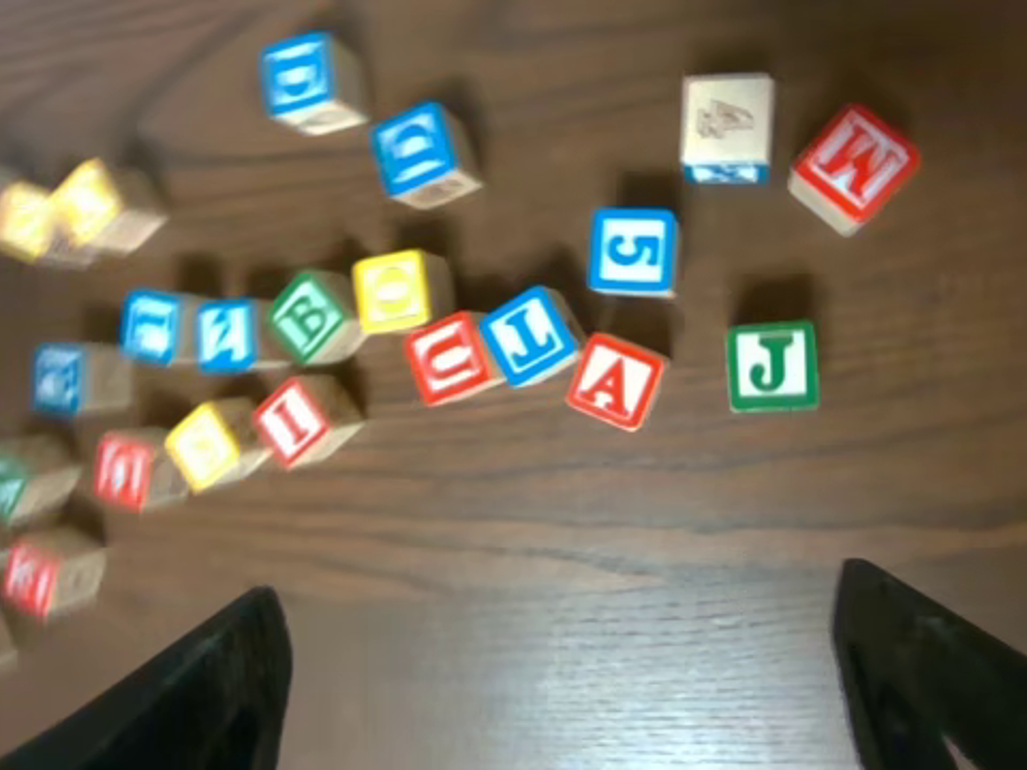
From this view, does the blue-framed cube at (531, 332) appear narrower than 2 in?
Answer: yes
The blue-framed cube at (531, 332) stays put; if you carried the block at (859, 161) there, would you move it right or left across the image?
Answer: left
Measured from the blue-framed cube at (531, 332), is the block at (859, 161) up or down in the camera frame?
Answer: up
